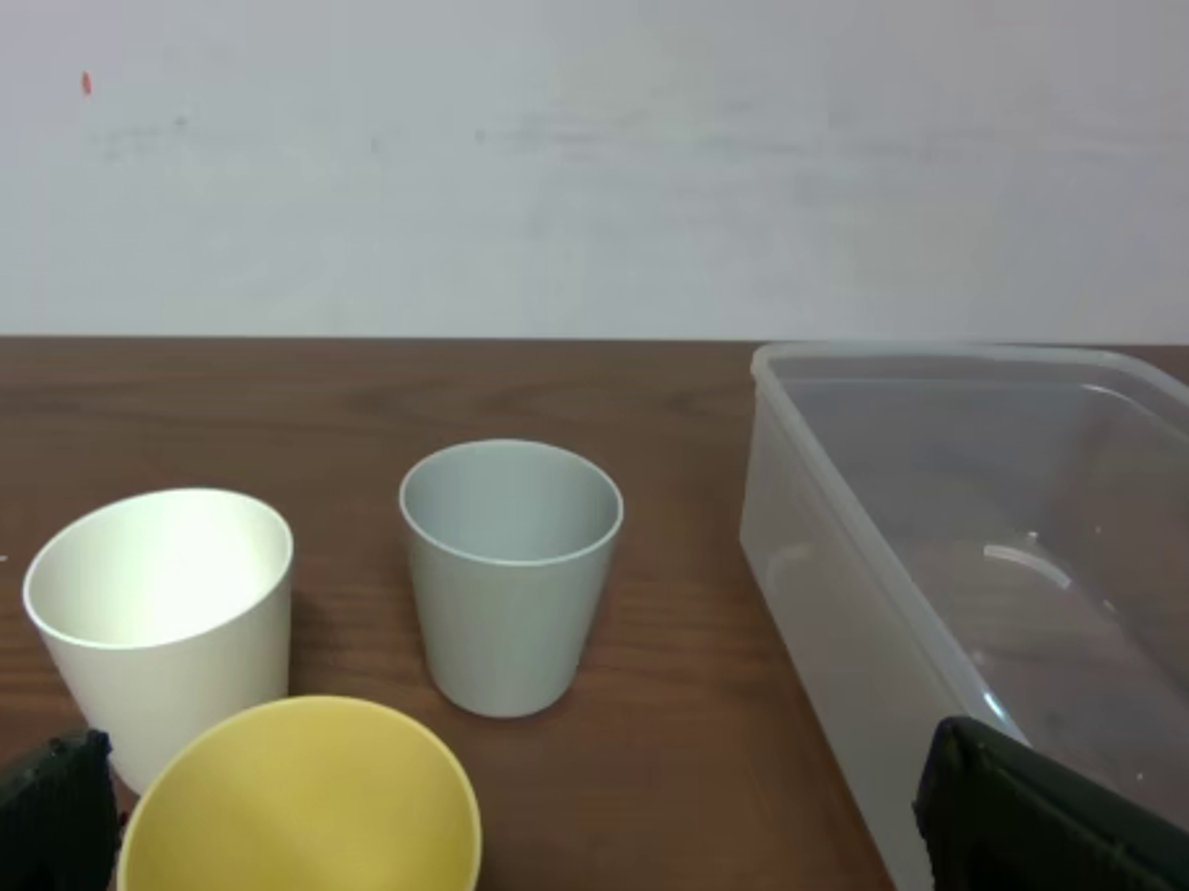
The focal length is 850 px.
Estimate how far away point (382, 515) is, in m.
0.422
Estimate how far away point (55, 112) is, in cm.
50.6
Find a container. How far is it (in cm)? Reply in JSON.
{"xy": [1011, 497], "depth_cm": 41.1}
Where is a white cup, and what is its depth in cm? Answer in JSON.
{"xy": [159, 583], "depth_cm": 29.3}
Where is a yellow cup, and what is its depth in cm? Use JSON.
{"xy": [302, 829], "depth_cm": 22.7}
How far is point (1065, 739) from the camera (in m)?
0.315
